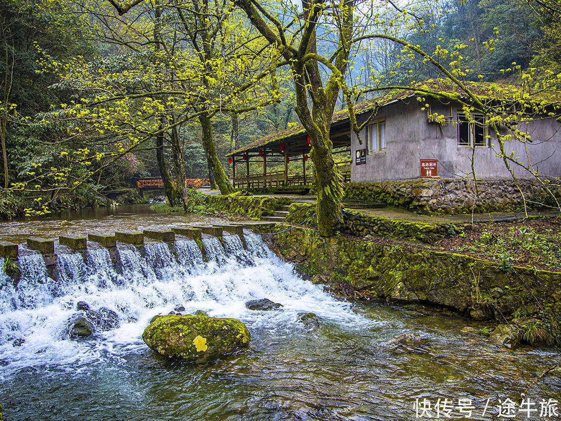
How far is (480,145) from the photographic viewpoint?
1150cm

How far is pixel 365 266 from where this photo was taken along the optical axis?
8486 mm

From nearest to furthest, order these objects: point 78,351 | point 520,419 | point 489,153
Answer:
1. point 520,419
2. point 78,351
3. point 489,153

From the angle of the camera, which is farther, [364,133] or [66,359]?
[364,133]

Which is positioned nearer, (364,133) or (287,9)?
(287,9)

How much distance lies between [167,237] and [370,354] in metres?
6.16

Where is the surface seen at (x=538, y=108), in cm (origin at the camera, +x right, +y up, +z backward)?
(547, 217, -708)

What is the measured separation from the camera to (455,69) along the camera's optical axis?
6.77 meters

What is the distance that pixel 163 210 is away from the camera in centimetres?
1925

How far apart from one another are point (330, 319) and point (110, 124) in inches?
255

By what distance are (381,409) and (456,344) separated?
2328 mm

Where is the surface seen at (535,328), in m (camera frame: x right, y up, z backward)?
(4.25, -1.98, -5.58)

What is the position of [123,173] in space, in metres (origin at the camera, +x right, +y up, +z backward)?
(-11.75, 2.73, -25.78)

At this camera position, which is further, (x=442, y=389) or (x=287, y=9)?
(x=287, y=9)

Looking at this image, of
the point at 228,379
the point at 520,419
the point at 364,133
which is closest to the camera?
the point at 520,419

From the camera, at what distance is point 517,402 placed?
4017mm

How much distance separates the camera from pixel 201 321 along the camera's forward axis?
5685 millimetres

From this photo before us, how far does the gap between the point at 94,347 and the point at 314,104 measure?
6950 mm

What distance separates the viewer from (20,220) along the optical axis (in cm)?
1469

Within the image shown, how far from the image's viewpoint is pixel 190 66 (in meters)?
12.0

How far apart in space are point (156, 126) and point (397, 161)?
7.99 metres

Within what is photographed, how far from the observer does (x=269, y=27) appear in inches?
322

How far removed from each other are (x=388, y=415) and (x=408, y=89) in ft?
20.6
